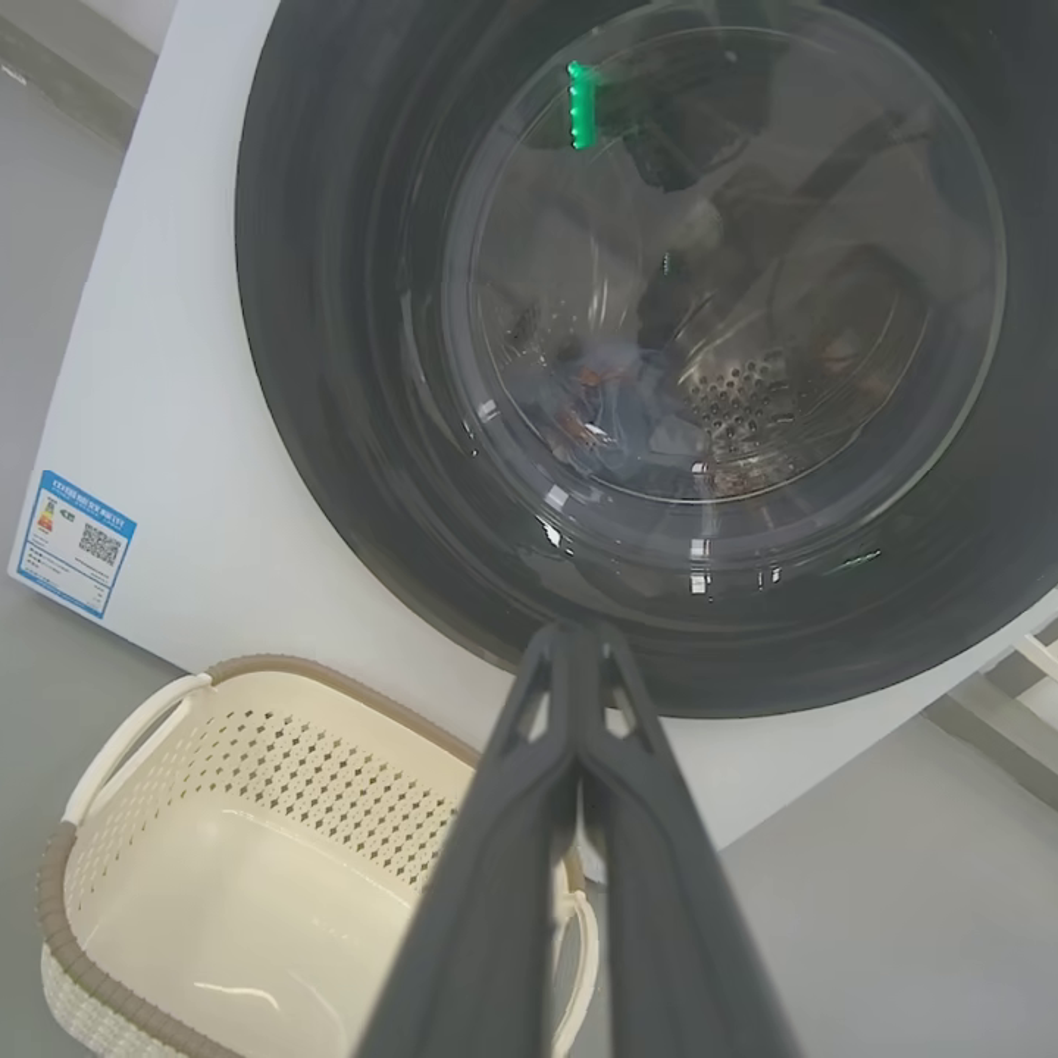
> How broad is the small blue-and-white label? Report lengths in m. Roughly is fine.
0.07 metres
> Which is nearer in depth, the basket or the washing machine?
the washing machine
